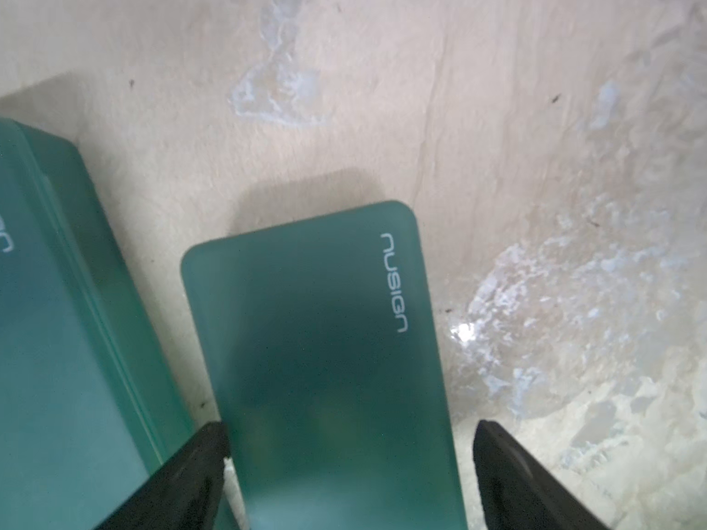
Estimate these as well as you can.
**How far is the desk at 584,135 from the green case at 311,303?**
0.110 m

**Checking: how far is the surface at 696,205 from my camera right now?**
0.116 m

**Camera-wise, the desk at 584,135 or the green case at 311,303, which is closer?**
the green case

**What's the distance from my viewpoint to the surface at 630,354?**
0.122 m

**How far are the surface at 32,160 and the surface at 440,257 from each other?**
0.131 m

